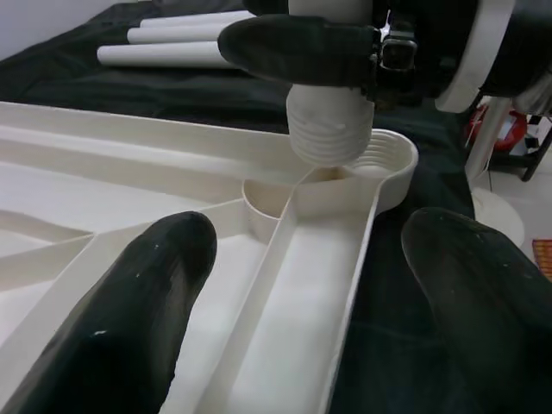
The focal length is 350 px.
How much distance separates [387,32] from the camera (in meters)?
0.12

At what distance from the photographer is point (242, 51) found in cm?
13.7

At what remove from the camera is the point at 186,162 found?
27.7cm

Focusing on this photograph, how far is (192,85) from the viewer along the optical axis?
37.7 cm

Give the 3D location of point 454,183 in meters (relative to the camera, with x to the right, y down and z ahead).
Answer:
(0.127, -0.016, 0.255)

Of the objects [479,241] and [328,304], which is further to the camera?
[328,304]

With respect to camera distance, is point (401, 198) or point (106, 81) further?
point (106, 81)

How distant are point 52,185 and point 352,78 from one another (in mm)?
268

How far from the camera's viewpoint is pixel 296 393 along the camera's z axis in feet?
0.52

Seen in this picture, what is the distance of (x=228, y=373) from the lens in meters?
0.17

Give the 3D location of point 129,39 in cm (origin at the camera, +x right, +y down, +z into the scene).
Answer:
(-21.3, -23.2, 48.2)

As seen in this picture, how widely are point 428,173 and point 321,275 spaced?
0.404 feet

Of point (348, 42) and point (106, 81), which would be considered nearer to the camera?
point (348, 42)

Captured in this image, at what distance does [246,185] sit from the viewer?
0.787 feet

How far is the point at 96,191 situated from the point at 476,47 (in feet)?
0.88

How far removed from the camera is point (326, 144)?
0.17 m

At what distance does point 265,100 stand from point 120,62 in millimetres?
227
